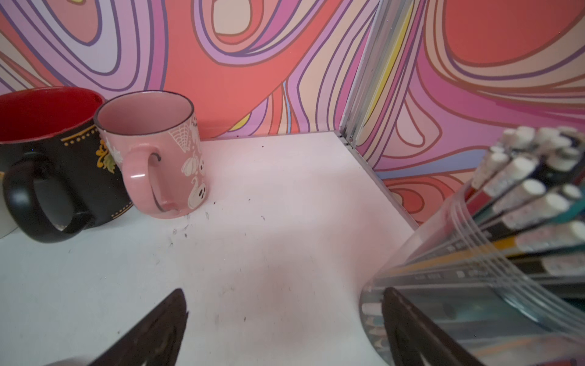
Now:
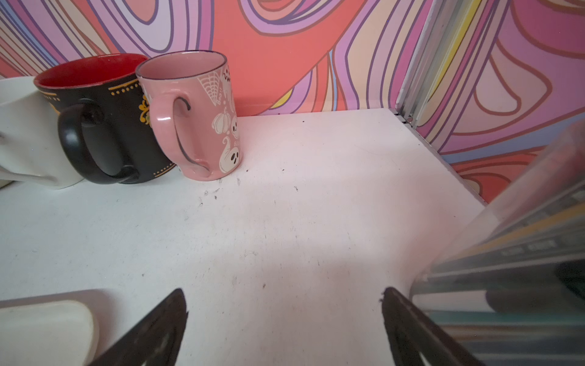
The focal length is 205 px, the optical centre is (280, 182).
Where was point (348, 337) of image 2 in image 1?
[318, 349]
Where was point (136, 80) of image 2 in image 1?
[93, 127]
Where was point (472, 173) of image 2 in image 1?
[397, 187]
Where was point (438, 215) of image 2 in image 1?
[376, 231]
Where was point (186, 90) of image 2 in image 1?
[157, 144]
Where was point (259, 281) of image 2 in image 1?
[240, 315]
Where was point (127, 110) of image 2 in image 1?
[82, 158]
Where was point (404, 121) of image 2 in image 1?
[346, 142]
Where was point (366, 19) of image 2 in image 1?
[313, 58]
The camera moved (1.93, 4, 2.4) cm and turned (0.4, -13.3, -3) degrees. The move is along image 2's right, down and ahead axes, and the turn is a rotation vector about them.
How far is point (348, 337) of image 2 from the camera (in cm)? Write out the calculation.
Same point in image 1: (318, 349)
Lens distortion: small, but non-square pixels can throw off triangulation
Depth by eye ≈ 14.6 cm
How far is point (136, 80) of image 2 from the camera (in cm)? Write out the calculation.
Same point in image 1: (93, 127)
Lens distortion: small, but non-square pixels can throw off triangulation
Depth by eye ≈ 20.6 cm
